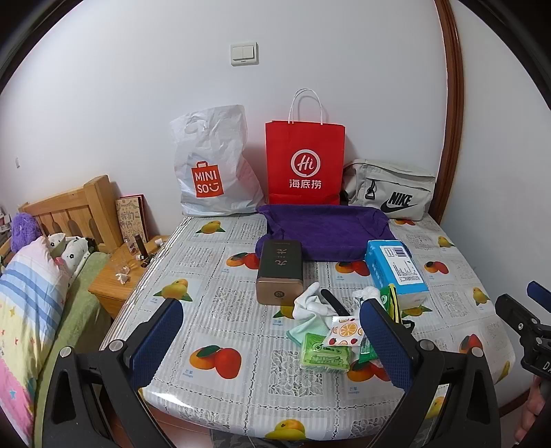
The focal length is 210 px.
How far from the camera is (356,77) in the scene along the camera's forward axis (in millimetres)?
515

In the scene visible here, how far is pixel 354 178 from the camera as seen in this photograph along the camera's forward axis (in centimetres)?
62.9

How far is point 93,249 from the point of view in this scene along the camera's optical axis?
33.49 inches

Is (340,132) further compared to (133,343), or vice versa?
(340,132)

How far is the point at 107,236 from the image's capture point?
2.514 feet

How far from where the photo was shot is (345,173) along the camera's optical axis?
0.670 m

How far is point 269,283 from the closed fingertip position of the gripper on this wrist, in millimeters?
221

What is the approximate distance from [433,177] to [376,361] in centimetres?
66.0

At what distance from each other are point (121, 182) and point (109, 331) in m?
0.724

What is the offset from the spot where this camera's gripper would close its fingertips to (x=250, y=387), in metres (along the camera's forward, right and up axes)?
(0.119, -0.031, -0.177)

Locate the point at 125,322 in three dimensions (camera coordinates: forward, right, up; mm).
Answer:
(322, -291, -164)

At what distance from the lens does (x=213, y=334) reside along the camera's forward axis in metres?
0.324

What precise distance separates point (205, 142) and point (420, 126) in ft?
2.519

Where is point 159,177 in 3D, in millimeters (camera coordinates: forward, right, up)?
(744, -456, 249)

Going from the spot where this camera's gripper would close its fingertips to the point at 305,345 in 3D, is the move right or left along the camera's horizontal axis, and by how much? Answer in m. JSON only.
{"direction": "right", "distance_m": 0.048}

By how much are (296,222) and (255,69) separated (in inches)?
20.61

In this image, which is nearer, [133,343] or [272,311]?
[133,343]

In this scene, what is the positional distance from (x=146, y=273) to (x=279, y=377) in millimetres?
378

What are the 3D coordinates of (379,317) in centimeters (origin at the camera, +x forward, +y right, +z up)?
(8.9, 5.3, -3.8)

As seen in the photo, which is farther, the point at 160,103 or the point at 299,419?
the point at 160,103

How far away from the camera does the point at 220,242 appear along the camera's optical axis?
537mm

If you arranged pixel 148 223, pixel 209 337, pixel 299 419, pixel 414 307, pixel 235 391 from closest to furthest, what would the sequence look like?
pixel 299 419 → pixel 235 391 → pixel 209 337 → pixel 414 307 → pixel 148 223

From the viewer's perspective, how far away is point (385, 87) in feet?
1.705

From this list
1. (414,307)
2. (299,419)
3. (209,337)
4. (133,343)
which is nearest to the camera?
(133,343)

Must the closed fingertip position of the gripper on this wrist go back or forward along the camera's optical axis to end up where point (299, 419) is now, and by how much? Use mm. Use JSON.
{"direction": "forward", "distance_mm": 76}

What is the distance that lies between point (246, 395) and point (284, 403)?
54 millimetres

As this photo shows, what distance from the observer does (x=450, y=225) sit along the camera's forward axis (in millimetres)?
654
